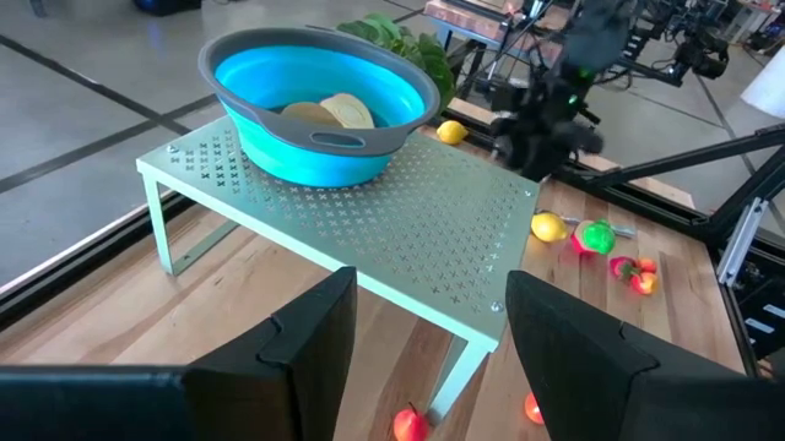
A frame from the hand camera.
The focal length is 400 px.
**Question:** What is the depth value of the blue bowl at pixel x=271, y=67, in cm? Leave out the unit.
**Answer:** 39.1

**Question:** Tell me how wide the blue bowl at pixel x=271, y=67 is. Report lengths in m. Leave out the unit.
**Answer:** 0.164

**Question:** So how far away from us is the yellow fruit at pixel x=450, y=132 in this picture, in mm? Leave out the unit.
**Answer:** 747

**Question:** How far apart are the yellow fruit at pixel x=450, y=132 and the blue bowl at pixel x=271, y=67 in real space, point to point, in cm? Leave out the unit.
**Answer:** 42.2

